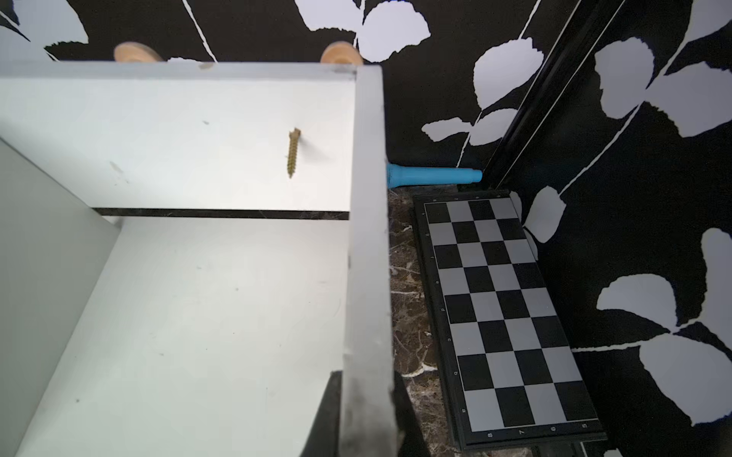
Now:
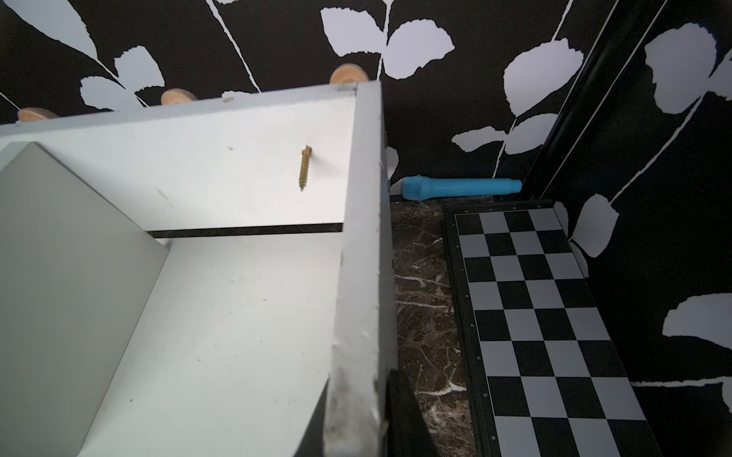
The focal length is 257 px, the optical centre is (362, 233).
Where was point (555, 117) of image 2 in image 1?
[515, 112]
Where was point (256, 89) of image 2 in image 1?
[211, 58]
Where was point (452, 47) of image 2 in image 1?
[428, 34]
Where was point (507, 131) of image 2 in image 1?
[472, 123]
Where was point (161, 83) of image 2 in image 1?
[84, 39]
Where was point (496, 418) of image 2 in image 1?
[466, 393]
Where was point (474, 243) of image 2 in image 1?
[442, 232]
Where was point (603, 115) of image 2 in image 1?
[556, 114]
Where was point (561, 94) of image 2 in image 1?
[522, 91]
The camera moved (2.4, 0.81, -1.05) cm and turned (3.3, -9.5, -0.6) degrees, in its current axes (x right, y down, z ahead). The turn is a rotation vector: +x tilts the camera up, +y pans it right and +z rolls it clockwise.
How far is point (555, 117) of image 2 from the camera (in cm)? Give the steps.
In image 1: (515, 112)
Lens distortion: small
With the camera's turn undone = (515, 112) rotated by (-3.3, 9.5, 0.6) degrees = (576, 118)
Parallax in x = 576 - 555 = 21 px
Pixels from centre = 576 - 362 = 214 px
Depth = (focal length × move right - pixels from centre × move ahead) / parallax = (257 × 2.4 - 214 × (-1.05)) / 21 = (616.8 - (-224.7)) / 21 = 841.5 / 21 = 40.1 cm
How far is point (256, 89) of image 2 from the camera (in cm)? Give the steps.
In image 1: (211, 58)
Lens distortion: small, but non-square pixels can throw off triangulation
Depth by eye ≈ 38.0 cm
